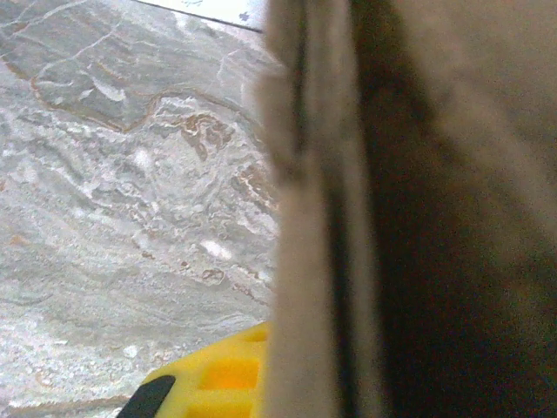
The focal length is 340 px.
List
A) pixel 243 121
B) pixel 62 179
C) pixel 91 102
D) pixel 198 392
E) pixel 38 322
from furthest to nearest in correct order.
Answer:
pixel 243 121
pixel 91 102
pixel 62 179
pixel 38 322
pixel 198 392

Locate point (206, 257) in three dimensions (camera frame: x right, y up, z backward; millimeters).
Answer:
(-74, -46, -331)

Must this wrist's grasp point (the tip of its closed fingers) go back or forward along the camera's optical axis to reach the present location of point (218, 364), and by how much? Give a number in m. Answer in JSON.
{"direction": "back", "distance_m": 0.023}

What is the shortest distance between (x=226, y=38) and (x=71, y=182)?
22.4 cm

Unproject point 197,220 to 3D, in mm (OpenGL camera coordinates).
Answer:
(-83, -11, -334)

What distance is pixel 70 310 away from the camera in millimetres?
277

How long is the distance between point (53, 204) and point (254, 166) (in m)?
0.188

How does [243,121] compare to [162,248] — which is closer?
[162,248]

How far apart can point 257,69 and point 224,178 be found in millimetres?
138

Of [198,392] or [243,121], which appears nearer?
[198,392]

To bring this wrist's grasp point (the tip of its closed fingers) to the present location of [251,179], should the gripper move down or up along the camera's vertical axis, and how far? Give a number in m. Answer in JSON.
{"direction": "up", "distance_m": 0.067}

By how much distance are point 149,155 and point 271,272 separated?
6.61 inches

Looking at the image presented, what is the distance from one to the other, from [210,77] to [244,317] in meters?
0.253

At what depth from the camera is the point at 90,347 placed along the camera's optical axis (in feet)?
0.914

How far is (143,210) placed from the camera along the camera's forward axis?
1.029 ft

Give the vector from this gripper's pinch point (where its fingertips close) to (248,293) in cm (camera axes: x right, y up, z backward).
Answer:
(-3.6, -5.0, -25.0)

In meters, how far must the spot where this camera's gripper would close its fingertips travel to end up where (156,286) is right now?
0.246

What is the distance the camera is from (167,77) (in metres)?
0.344

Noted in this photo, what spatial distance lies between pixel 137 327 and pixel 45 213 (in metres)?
0.123

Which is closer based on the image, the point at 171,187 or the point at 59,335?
the point at 59,335

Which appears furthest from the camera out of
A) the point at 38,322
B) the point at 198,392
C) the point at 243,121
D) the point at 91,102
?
the point at 243,121

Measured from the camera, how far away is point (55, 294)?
0.274 metres

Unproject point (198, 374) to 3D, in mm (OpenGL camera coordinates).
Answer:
(-16, -31, -64)

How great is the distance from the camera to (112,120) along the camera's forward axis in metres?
0.315

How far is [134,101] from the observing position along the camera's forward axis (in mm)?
326

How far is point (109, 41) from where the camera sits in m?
0.325

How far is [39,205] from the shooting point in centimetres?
28.0
